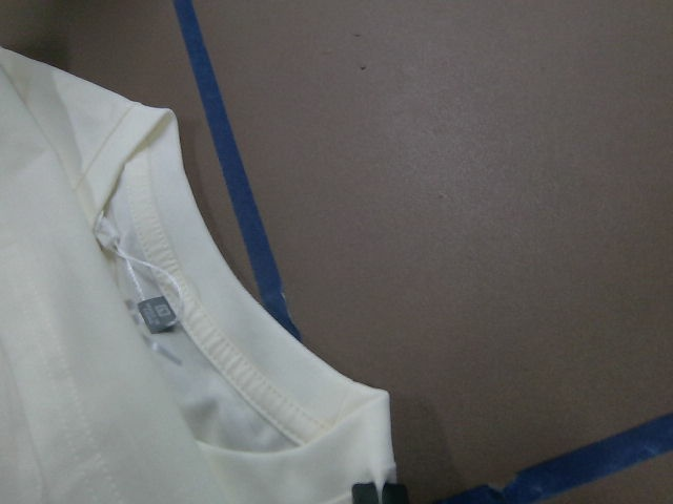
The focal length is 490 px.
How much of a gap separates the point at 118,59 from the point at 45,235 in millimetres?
111

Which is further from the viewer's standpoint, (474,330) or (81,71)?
(81,71)

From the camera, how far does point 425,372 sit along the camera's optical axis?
0.574 ft

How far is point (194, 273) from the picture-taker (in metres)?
0.206

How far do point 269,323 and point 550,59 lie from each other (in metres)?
0.170

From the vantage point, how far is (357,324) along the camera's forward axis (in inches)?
7.35

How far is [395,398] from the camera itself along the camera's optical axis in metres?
0.173

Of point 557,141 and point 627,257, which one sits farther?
point 557,141

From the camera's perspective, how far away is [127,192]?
22.9 centimetres

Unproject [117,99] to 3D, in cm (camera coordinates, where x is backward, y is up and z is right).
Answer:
(-24.6, 7.7, -11.2)

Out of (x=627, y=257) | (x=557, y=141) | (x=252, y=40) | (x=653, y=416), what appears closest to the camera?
(x=653, y=416)

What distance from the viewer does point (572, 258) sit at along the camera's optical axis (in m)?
0.183

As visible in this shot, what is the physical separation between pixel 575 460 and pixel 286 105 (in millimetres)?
188

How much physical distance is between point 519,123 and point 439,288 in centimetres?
8.2

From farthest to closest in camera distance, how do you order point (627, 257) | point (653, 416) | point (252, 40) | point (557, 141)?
point (252, 40)
point (557, 141)
point (627, 257)
point (653, 416)

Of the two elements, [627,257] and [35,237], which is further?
[35,237]

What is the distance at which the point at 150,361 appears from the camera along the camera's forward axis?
187mm

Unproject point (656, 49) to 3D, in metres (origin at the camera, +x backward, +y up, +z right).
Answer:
(-0.210, 0.088, 0.139)

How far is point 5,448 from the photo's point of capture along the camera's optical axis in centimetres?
18.1

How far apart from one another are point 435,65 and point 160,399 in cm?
18.6

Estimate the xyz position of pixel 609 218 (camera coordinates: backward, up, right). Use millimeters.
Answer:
(-186, 12, 104)

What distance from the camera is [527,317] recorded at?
0.177m

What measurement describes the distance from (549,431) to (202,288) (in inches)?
5.51
